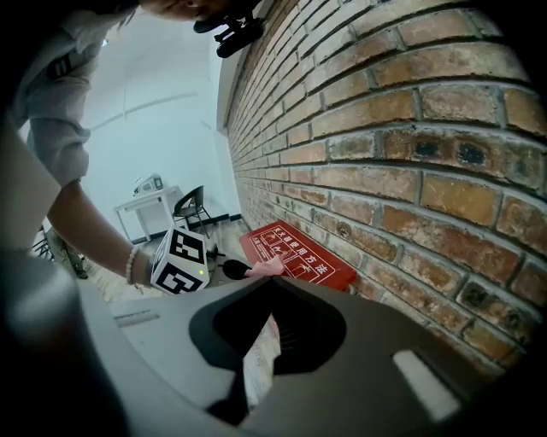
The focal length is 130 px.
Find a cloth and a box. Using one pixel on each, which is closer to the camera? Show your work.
Cloth: pixel (266, 266), depth ≈ 23.9 cm
Box: pixel (302, 256), depth ≈ 32.8 cm
Comparison: 23.9 < 32.8
Answer: cloth
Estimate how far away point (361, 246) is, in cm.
24.5
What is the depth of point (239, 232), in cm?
173.5
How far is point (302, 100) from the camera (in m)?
0.273
